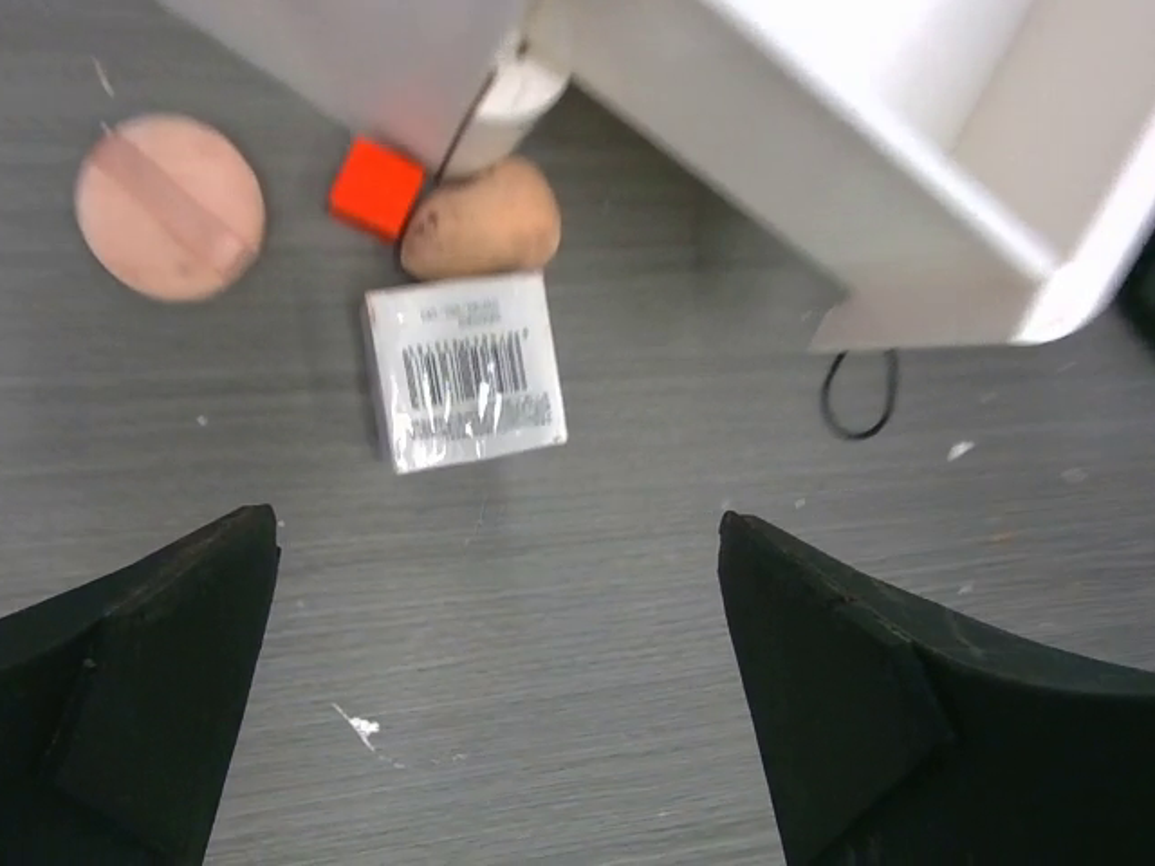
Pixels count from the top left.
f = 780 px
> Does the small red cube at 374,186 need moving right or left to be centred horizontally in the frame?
Right.
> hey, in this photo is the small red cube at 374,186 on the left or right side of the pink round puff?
Right.
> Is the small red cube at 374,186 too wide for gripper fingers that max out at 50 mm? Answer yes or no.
No.
